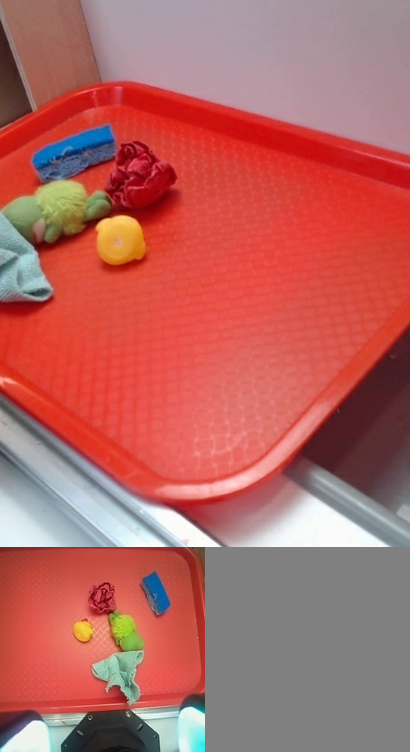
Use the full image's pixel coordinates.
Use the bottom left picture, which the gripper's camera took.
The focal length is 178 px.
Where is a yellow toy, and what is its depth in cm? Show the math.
Position in the image: (82, 630)
Edges: (83, 621), (83, 642)
Apparent size = 642 - 621 = 21 px
Real size ~ 3.2 cm
Depth = focal length * real size / apparent size = 178 * 3.2 / 21 = 27.1 cm
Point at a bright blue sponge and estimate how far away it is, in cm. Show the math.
Position in the image: (156, 593)
Edges: (148, 575), (164, 612)
Apparent size = sqrt((164 - 148)**2 + (612 - 575)**2) = 40 px
Real size ~ 7.0 cm
Depth = focal length * real size / apparent size = 178 * 7.0 / 40 = 31.1 cm
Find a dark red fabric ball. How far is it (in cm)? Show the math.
Position in the image: (101, 596)
Edges: (100, 584), (103, 613)
Apparent size = sqrt((103 - 100)**2 + (613 - 584)**2) = 29 px
Real size ~ 4.5 cm
Depth = focal length * real size / apparent size = 178 * 4.5 / 29 = 27.6 cm
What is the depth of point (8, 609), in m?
0.285
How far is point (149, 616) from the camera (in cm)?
31.0
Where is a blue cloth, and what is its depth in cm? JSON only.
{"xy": [118, 671], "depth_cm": 26.9}
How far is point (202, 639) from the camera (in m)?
0.311
